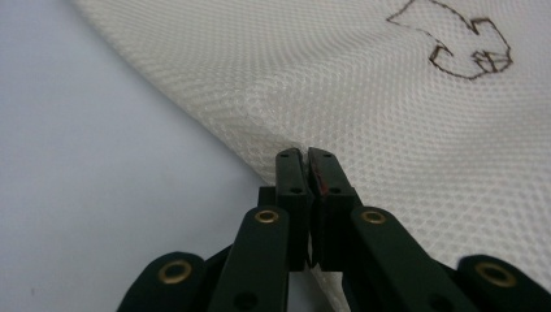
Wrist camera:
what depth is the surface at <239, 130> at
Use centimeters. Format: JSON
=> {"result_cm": 13.2}
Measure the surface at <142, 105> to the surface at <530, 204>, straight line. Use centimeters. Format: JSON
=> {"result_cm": 19.0}
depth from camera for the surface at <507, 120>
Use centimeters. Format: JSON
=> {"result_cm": 16.4}
